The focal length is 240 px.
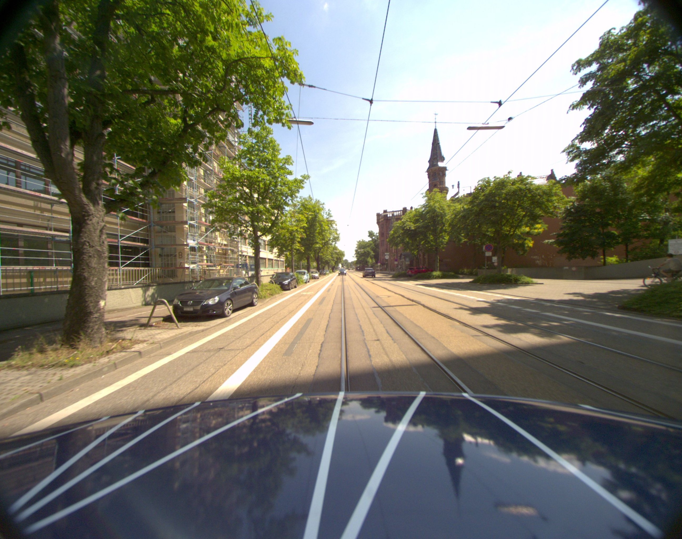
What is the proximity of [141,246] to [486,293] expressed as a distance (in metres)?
25.7

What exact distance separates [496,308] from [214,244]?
2811cm

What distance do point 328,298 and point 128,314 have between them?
8695 millimetres

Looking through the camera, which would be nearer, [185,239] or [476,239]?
[185,239]

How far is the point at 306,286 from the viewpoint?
2384 cm

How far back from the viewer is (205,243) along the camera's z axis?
25385mm

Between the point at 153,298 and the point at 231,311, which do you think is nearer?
the point at 231,311

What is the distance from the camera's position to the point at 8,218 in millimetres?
12865

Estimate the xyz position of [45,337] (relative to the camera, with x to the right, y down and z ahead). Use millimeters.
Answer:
(-8024, 1758, 6465)

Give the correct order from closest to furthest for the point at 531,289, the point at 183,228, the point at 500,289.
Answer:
1. the point at 531,289
2. the point at 500,289
3. the point at 183,228

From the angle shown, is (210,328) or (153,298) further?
(153,298)

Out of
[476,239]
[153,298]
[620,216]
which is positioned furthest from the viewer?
[476,239]

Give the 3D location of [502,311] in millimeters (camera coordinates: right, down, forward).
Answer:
(5565, 1367, 8299)

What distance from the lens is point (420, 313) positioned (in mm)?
8304

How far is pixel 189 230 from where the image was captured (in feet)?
72.7

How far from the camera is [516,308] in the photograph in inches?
353

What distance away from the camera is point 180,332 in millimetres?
7087

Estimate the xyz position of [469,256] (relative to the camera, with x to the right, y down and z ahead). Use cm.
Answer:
(2078, -250, 3928)

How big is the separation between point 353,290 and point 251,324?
416 inches

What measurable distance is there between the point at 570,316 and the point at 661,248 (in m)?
23.4

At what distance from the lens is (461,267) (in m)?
39.8

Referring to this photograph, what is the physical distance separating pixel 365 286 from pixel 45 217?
21.4 metres

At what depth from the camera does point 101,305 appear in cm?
469
